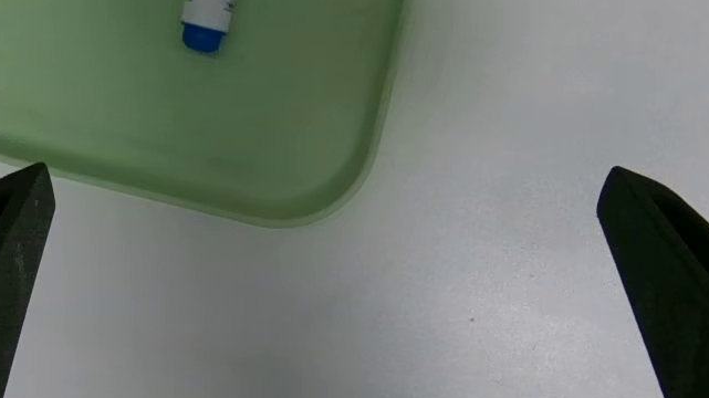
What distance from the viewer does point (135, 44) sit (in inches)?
9.96

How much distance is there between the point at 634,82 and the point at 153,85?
0.163 meters

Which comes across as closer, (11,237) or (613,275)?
(11,237)

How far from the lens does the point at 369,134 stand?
0.254 meters

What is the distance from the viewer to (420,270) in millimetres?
261

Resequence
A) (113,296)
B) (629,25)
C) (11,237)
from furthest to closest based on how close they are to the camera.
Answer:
(113,296) > (629,25) > (11,237)

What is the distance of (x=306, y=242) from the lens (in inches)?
10.34

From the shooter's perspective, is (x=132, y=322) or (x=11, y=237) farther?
(x=132, y=322)

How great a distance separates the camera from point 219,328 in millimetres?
270

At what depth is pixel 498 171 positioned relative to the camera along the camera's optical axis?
255mm

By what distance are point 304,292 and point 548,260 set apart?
0.283ft

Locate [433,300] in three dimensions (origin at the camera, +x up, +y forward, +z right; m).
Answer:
(-0.037, 0.263, 0.027)

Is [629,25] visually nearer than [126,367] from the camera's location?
Yes

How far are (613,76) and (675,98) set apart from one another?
0.021 metres

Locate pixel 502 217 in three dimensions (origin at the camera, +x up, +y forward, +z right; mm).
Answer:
(-7, 257, 50)

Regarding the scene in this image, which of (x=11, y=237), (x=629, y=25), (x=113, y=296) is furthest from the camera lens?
(x=113, y=296)

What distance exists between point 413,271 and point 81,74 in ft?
0.463

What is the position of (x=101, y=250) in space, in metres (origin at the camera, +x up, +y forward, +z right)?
(-0.020, 0.268, -0.098)

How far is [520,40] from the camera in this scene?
248mm

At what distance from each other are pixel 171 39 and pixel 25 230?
16.1 cm

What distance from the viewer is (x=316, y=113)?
25.4 centimetres

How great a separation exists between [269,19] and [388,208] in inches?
3.08

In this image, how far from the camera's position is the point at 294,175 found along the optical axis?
0.844 ft
